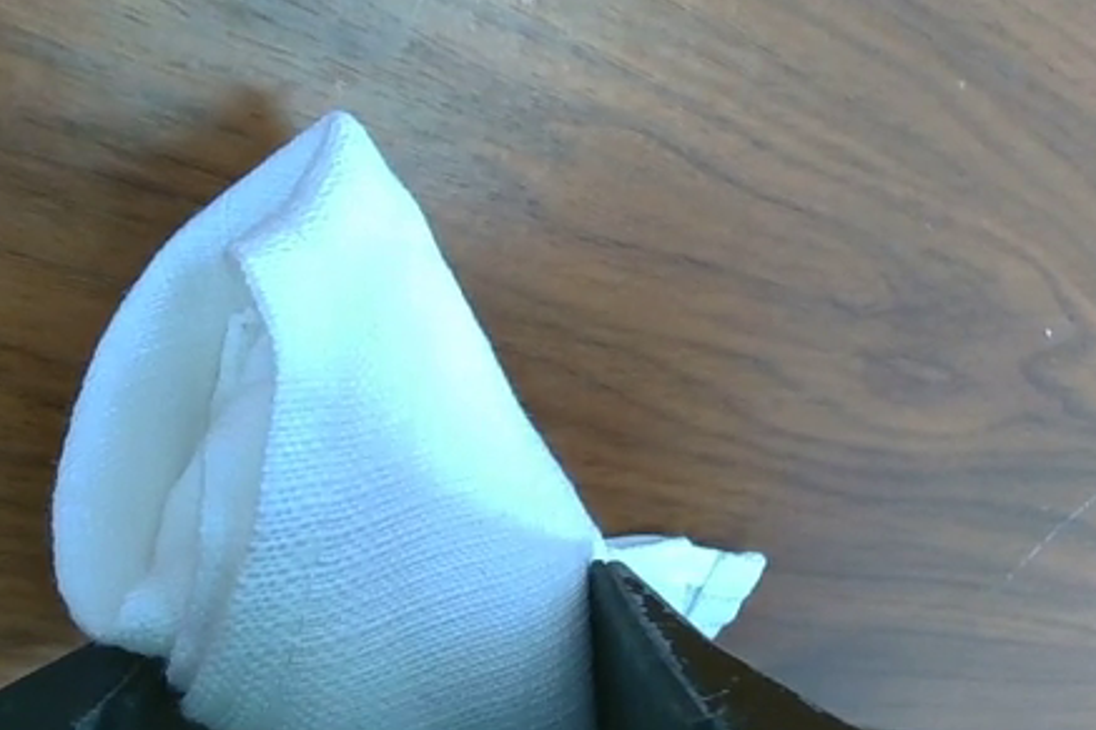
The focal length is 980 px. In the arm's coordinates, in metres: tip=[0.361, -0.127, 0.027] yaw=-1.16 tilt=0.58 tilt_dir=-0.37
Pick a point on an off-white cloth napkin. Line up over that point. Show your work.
Off-white cloth napkin: pixel (319, 513)
Where the gripper would land: (423, 581)
Gap right in the image ≈ -0.023 m
Gap up in the image ≈ 0.033 m
Image right, in the arm's axes = (cos(yaw), sin(yaw)) = (cos(-1.16), sin(-1.16)) = (0.399, -0.917)
Image up, in the arm's axes = (-sin(yaw), cos(yaw)) = (0.917, 0.399)
Move = gap right × image right + gap up × image up = -0.023 × (0.399, -0.917) + 0.033 × (0.917, 0.399) = (0.021, 0.034) m
Goal = tip + move = (0.361, -0.127) + (0.021, 0.034) = (0.382, -0.093) m
Length of the move = √(0.021² + 0.034²) = 0.040 m
Lined up before the move (within 0.02 m)? 0.040 ≥ 0.02, so no
